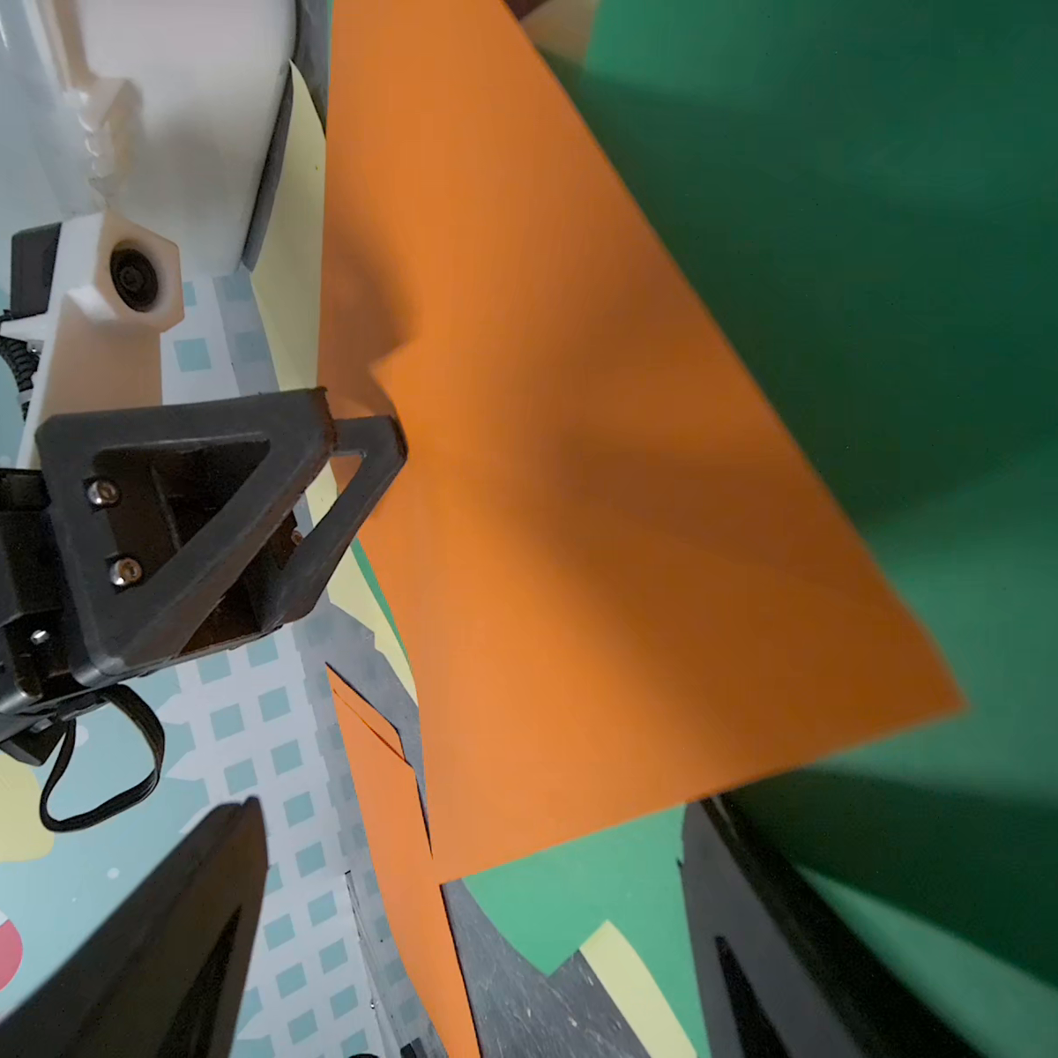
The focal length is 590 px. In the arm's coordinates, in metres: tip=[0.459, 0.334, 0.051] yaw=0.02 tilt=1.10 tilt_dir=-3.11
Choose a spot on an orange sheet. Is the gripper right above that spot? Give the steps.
Orange sheet: pixel (662, 633)
Spot straight below the gripper: (642, 762)
Offset right in the image ≈ 0.000 m
Offset up in the image ≈ 0.028 m
Image right, in the arm's axes = (cos(yaw), sin(yaw)) = (cos(0.02), sin(0.02)) = (1.000, 0.020)
Image up, in the arm's axes = (-sin(yaw), cos(yaw)) = (-0.020, 1.000)
Move = offset right * image right + offset up * image up = 0.000 * (1.000, 0.020) + 0.028 * (-0.020, 1.000) = (-0.001, 0.028) m
Target = tip + move = (0.459, 0.334) + (-0.001, 0.028) = (0.458, 0.362) m
Length of the move = sqrt((-0.001)^2 + 0.028^2) = 0.028 m
Lined up (within 0.02 m)? 0.028 >= 0.02, so no
